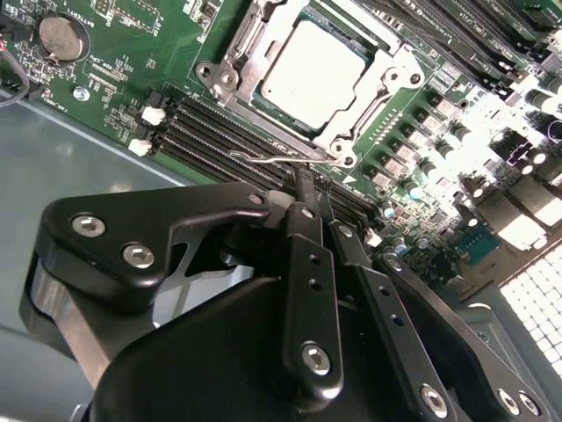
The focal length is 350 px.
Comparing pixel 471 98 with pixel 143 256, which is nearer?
pixel 143 256

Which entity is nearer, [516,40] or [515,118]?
[516,40]

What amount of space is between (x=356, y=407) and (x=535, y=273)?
18.6 cm

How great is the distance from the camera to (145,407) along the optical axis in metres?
0.05

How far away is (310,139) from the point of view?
0.642ft

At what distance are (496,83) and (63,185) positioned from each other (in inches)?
9.91

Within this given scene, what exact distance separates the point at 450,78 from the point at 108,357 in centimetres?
19.3

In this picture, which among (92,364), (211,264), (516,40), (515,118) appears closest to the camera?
(92,364)

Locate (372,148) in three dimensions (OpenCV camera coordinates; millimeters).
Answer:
(54, -36, 202)

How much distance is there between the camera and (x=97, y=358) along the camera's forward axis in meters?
0.06

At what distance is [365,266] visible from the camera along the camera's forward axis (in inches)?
4.26

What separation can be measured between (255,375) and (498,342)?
17.9 cm

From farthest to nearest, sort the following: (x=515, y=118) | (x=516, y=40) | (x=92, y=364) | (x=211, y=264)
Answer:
(x=515, y=118)
(x=516, y=40)
(x=211, y=264)
(x=92, y=364)

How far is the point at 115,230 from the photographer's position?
2.93 inches

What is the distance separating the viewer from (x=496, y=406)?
0.244ft

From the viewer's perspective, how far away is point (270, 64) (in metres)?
0.17

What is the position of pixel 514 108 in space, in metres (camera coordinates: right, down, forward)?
(0.128, -0.055, 0.188)

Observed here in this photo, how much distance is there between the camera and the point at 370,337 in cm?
8.0

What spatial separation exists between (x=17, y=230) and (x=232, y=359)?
0.839 ft

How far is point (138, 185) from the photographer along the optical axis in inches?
7.92

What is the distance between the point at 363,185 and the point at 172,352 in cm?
17.6

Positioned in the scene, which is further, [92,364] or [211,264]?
[211,264]

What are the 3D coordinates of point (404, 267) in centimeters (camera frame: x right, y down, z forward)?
(4.3, 2.0, 12.0)
